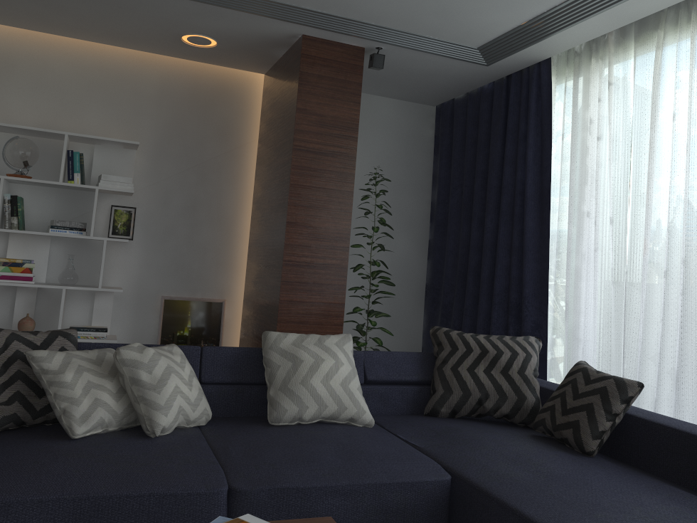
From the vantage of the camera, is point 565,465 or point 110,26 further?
point 110,26

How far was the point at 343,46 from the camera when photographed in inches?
165

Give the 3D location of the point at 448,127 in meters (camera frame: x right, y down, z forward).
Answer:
(0.88, -1.17, 5.42)

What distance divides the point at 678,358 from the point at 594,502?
1437mm

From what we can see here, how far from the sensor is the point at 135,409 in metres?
2.50

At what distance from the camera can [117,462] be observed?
7.06 feet

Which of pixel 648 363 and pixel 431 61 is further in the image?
pixel 431 61

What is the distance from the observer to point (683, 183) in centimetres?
333

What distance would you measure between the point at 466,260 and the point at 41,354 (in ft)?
11.1

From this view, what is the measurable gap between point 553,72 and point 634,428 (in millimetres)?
2536

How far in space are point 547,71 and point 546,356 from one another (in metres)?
1.93

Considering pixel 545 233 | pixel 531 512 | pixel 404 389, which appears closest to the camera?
pixel 531 512

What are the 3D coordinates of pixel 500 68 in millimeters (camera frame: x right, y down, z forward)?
(1106, -1401, 4477)

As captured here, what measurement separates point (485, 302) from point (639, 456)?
83.3 inches

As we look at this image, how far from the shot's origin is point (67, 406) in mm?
2355

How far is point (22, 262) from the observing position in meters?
4.32

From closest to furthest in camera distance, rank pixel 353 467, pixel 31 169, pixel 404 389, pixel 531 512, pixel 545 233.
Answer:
pixel 531 512 → pixel 353 467 → pixel 404 389 → pixel 545 233 → pixel 31 169

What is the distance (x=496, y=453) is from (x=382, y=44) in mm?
2765

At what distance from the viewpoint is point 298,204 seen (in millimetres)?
4099

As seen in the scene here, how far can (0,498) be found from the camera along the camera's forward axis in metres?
1.83

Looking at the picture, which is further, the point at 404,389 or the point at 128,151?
the point at 128,151

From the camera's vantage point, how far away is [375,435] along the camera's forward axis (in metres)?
2.78

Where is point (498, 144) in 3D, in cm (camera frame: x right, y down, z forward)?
(113, -88, 469)
